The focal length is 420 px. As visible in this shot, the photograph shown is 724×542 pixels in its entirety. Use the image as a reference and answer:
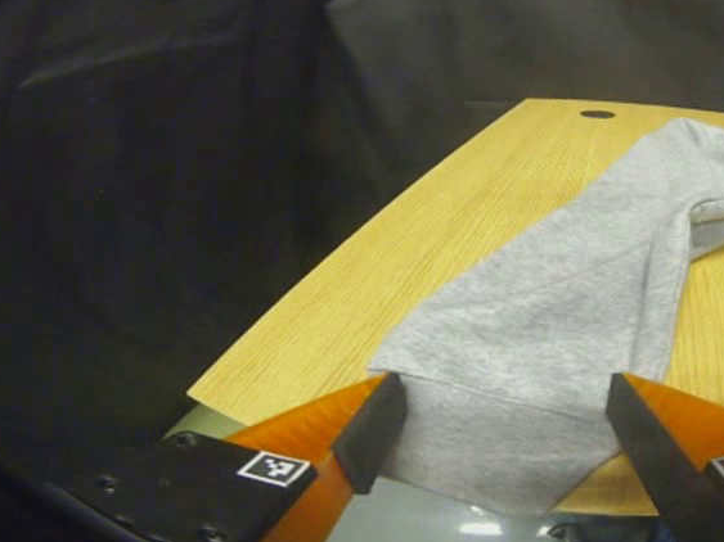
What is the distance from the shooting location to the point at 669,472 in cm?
6.8

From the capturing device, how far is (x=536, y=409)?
135 millimetres

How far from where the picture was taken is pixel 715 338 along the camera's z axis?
140mm

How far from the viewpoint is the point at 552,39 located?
23.88 inches

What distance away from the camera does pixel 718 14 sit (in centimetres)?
38.0

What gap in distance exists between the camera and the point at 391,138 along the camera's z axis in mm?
890

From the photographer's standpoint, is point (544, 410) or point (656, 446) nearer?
point (656, 446)

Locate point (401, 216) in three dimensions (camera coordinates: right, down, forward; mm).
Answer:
(32, -50, 332)

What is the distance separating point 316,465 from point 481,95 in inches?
33.21

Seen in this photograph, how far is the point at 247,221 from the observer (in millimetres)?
769

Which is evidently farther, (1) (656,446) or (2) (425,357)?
(2) (425,357)

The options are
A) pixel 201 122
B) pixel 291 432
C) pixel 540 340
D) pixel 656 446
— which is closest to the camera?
pixel 656 446

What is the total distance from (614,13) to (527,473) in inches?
32.40

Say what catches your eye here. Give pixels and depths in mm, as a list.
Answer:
- sleeve [525, 334]: 168 mm

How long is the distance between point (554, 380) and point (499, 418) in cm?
2.9

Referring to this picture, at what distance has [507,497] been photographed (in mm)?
120

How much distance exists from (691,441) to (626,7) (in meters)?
0.82

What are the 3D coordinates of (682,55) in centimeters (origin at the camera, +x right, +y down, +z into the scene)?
(54.6, -45.8, 47.8)
